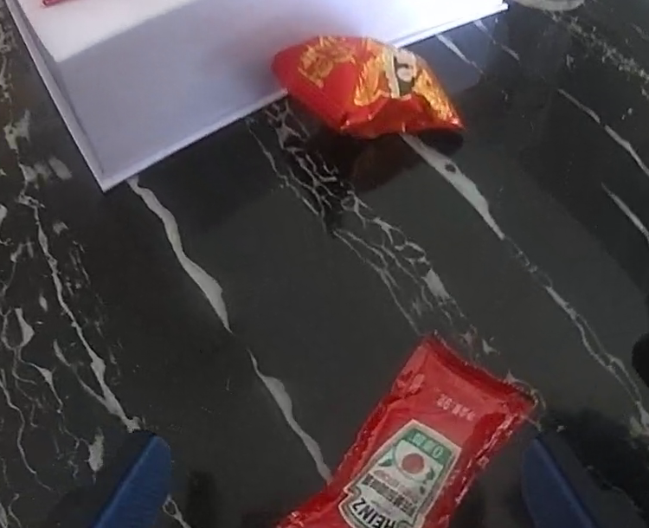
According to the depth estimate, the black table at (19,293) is 0.16 meters from the camera.
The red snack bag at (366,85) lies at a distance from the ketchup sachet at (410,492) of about 0.13 meters.
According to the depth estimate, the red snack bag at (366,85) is 0.17 meters from the camera.
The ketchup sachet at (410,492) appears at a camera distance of 0.13 meters.
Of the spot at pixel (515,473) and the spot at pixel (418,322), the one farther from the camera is the spot at pixel (418,322).
